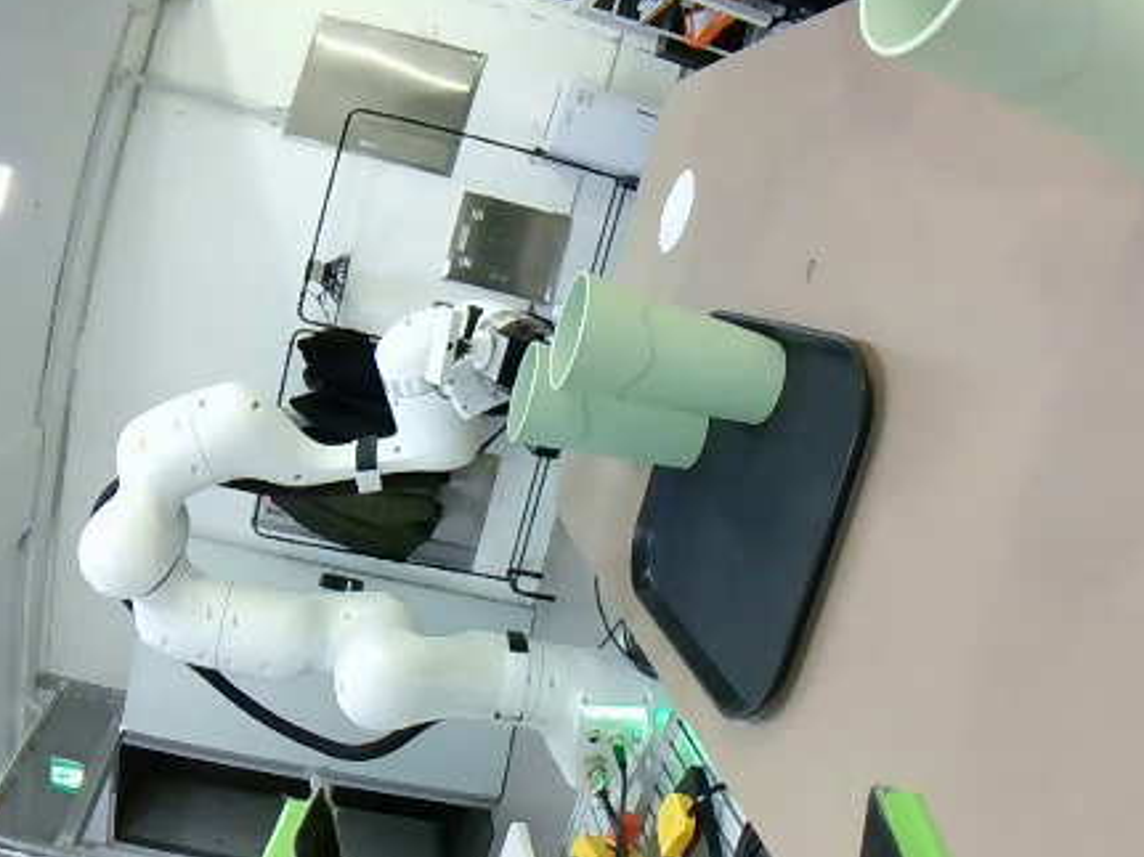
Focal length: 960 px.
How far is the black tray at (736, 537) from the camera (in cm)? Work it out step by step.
Actual span ~ 26.5 cm
Edges: (692, 669), (803, 329)
Span in pixels = sqrt((803 - 692)**2 + (669 - 329)**2) = 358 px
Distance from the camera = focal length * actual span / span in pixels = 960 * 26.5 / 358 = 71.1 cm
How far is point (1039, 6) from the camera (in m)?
0.245
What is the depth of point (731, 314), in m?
0.774
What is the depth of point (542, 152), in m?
4.160
